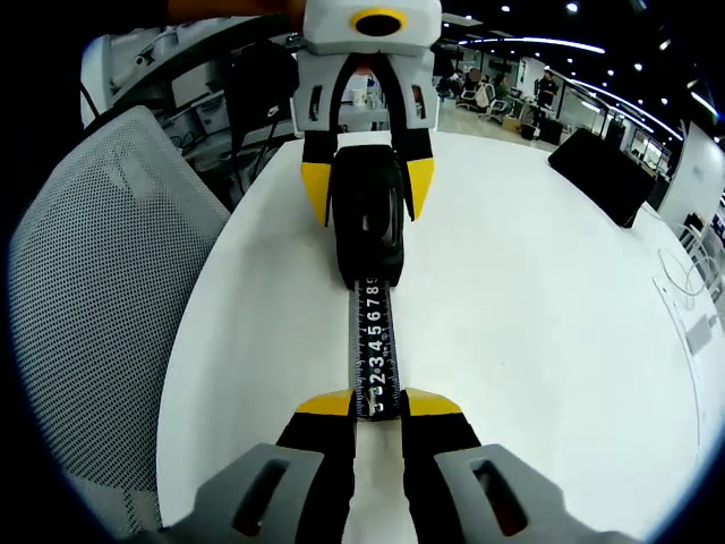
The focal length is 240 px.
Input: Checking: how far is the blade at pixel (374, 329) from my camera right now?
Output: roughly 13.9 centimetres
Input: The surface at (221, 166) is how far from the camera?
Output: roughly 109.8 centimetres
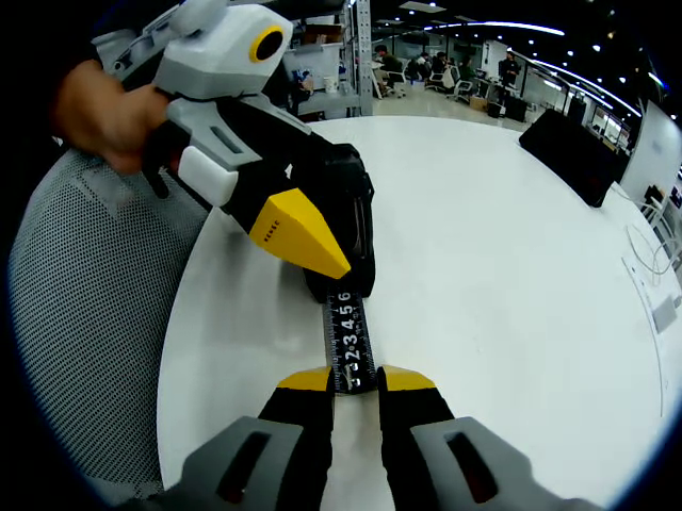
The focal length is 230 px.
Input: Checking: how far is the tape measure case at pixel (352, 229) from my camera right now?
Output: roughly 12.2 centimetres
Input: The thin numbered blade at pixel (350, 331) is how far from the camera?
Output: roughly 12.5 centimetres
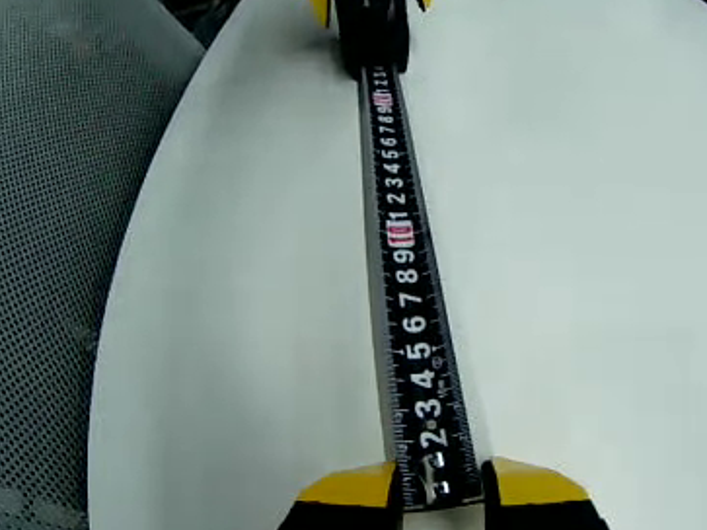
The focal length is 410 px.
Input: Checking: how far is the surface at (211, 345) from my camera right now?
Output: roughly 16.8 centimetres
Input: The surface at (509, 248) is how far from the camera?
Output: roughly 16.4 centimetres
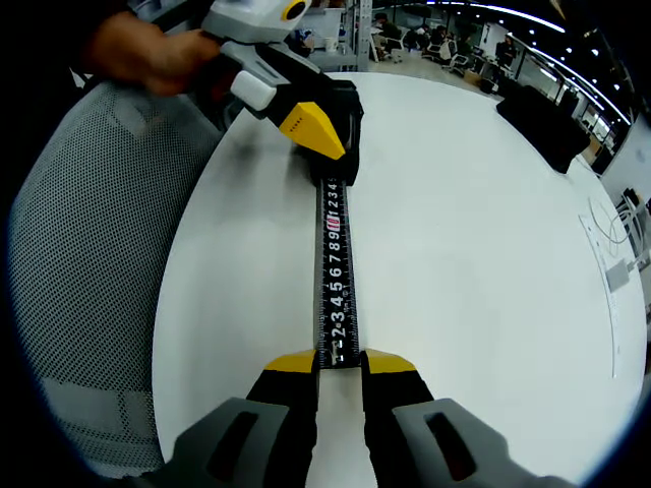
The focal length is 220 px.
Input: Checking: how far is the case at pixel (351, 170) from my camera right now?
Output: roughly 17.5 centimetres
Input: The numbered blade at pixel (336, 264) is how far from the camera?
Output: roughly 14.2 centimetres
